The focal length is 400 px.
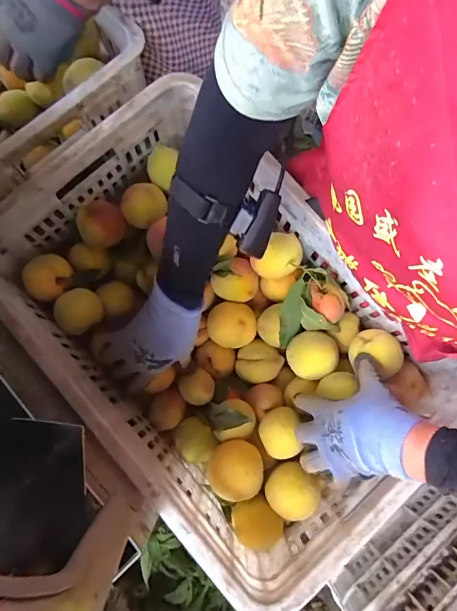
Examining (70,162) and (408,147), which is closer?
(408,147)

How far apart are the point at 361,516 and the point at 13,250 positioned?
0.51 m

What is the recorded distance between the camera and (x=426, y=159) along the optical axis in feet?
0.69

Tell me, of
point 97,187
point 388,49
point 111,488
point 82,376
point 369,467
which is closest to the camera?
point 388,49

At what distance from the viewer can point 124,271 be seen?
58.9 centimetres

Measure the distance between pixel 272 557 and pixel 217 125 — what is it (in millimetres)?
482

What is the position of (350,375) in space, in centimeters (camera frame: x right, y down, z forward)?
(15.1, 8.6, 49.5)

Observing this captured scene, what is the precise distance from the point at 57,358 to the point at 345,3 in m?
0.42

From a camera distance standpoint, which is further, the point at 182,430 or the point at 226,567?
the point at 182,430

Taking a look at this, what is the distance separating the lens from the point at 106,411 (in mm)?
453

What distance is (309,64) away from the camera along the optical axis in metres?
0.26

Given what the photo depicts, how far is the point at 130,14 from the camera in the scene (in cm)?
51.1

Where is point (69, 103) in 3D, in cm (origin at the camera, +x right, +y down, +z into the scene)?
(-19.3, -24.4, 48.4)

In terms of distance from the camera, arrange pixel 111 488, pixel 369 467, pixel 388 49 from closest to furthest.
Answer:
pixel 388 49 < pixel 111 488 < pixel 369 467

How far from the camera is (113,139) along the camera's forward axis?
0.49m

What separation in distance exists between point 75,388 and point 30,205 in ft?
0.72

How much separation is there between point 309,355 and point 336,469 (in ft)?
0.45

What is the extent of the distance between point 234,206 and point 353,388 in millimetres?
255

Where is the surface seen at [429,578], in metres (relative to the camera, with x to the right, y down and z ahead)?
(0.318, 0.432, 0.635)

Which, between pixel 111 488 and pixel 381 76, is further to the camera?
pixel 111 488

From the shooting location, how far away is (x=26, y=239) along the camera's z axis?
51.2 centimetres

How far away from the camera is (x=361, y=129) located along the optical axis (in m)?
0.24

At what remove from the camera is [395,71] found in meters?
0.20
